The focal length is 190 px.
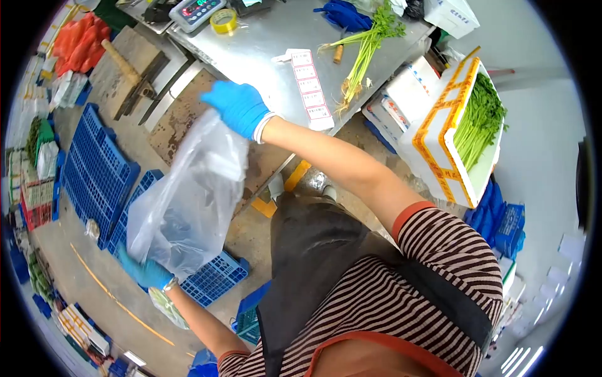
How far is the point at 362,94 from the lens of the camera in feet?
1.95

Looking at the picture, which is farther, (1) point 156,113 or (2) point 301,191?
(2) point 301,191

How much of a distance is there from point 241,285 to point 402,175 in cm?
172.1

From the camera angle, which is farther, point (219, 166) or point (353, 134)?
point (353, 134)

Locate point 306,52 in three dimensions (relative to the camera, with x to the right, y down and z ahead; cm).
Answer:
(3.1, -45.5, 53.9)

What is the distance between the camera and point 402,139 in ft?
2.49

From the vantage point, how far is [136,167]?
3.876 feet

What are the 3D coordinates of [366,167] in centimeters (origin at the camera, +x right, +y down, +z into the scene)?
(12.0, -3.3, 32.1)

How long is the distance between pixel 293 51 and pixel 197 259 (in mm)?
736

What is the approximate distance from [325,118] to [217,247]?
1.629 feet

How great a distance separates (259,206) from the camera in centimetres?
140.5

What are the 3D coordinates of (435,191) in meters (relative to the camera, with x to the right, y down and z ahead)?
(0.677, 0.025, 0.768)

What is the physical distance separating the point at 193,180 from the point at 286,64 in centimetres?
49.8

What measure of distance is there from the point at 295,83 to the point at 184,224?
1.960 feet

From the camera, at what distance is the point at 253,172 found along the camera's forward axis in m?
0.82

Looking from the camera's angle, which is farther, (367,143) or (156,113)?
(367,143)

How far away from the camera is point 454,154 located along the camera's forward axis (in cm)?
50.3

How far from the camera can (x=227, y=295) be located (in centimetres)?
133.3

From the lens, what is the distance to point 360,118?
137.3 centimetres

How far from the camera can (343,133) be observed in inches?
55.91

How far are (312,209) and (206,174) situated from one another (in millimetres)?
411

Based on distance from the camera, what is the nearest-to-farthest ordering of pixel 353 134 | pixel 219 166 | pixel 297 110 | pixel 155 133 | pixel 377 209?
1. pixel 377 209
2. pixel 219 166
3. pixel 297 110
4. pixel 155 133
5. pixel 353 134

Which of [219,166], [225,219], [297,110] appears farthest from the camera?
[297,110]
